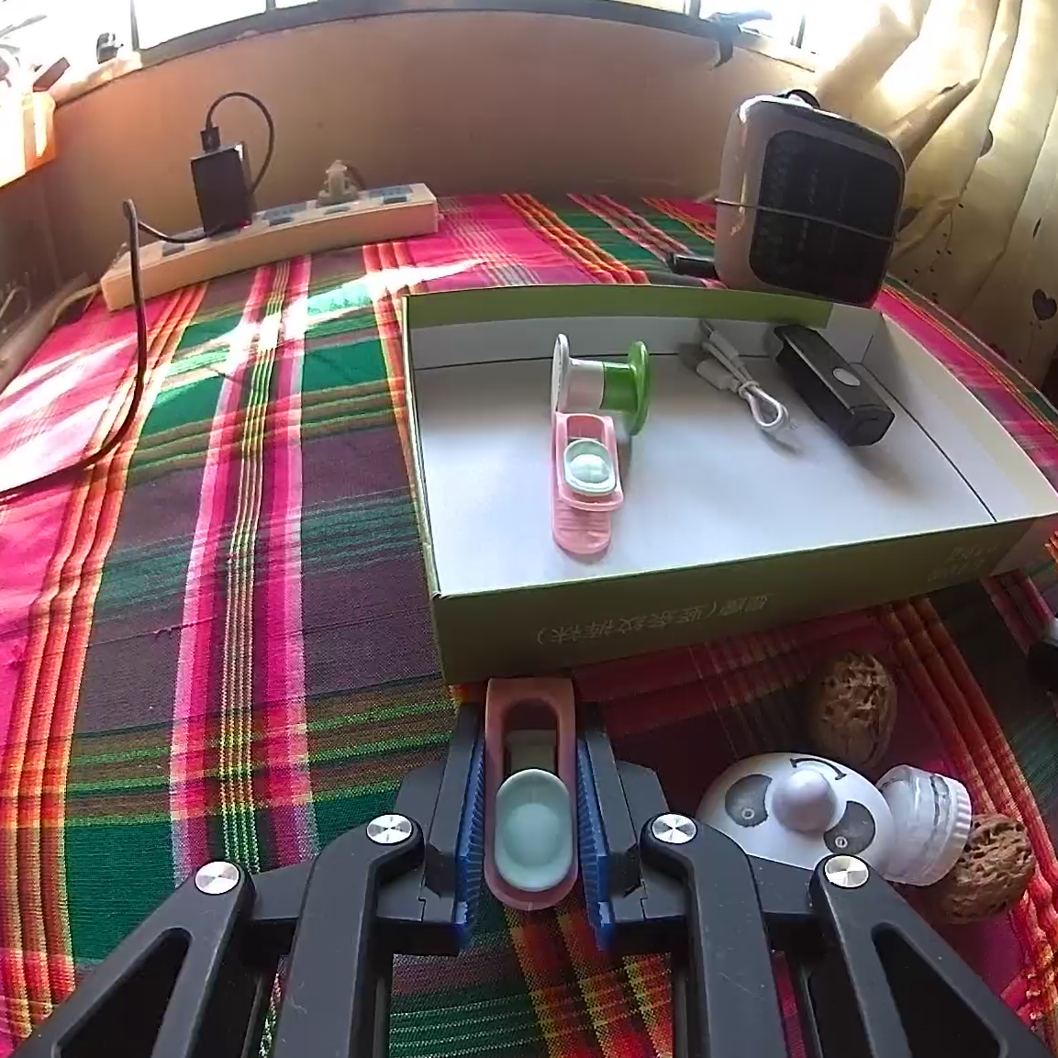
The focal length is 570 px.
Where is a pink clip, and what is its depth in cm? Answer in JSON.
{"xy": [584, 443], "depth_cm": 15.7}
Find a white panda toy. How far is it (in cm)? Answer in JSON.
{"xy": [794, 808], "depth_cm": 9.6}
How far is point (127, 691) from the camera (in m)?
0.127
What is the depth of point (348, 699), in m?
0.132
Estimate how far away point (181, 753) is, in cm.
11.9
